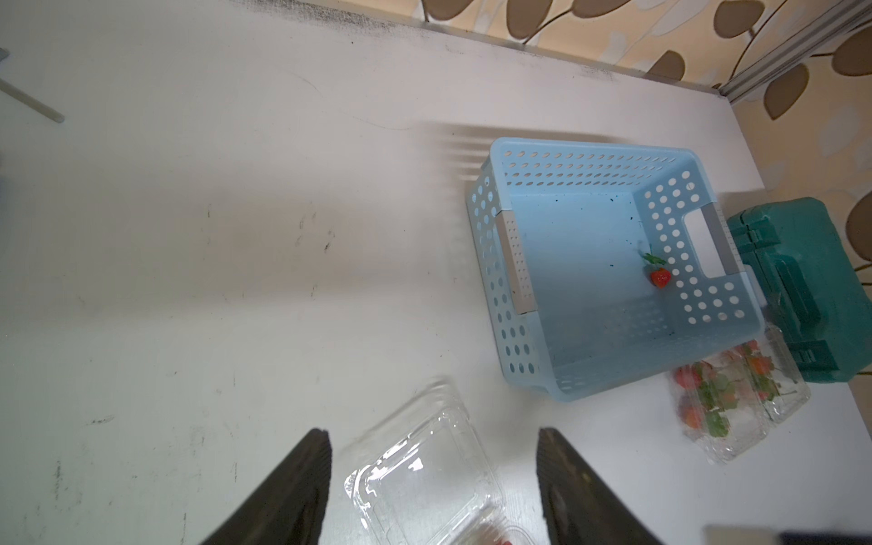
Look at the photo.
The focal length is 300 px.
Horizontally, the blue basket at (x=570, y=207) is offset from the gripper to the right.
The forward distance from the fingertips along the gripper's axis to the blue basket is 31.6 cm.
